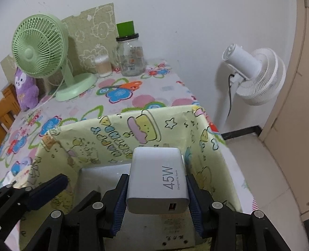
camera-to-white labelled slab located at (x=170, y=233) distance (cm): 13
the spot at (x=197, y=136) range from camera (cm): 14
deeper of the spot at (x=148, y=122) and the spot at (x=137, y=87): spot at (x=137, y=87)
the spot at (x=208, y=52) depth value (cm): 58
